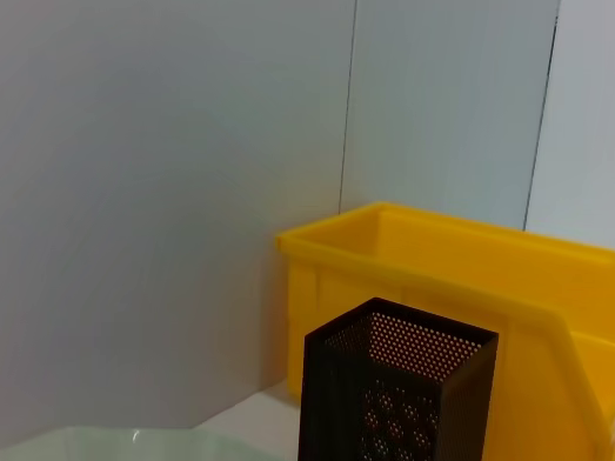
How far from the camera would you say the spot at (516, 294) is?
52.4 centimeters
distance camera the spot at (41, 435)
33.9 centimeters
what is the distance from camera to the spot at (429, 155) minus the distance to the spot at (273, 200)
17.0 centimeters
Report the depth value at the spot at (11, 432).
35.1 centimeters
what is distance of the spot at (429, 137) to the camera
63.8 centimeters
